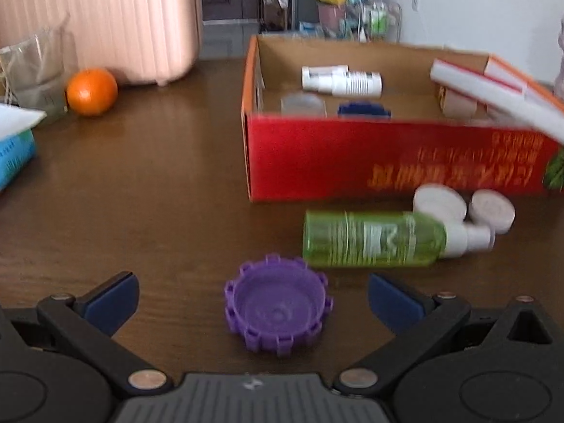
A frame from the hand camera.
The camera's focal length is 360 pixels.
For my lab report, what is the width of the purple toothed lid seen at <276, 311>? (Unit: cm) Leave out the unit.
5.3
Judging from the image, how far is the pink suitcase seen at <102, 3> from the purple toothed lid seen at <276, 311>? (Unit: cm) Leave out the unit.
41.3
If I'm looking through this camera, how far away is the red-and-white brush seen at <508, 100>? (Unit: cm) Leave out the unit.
25.0
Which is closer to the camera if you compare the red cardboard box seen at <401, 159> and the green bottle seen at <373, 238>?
green bottle
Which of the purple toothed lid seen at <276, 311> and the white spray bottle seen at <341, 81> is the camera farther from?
white spray bottle
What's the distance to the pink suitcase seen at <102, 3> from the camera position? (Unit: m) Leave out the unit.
0.386
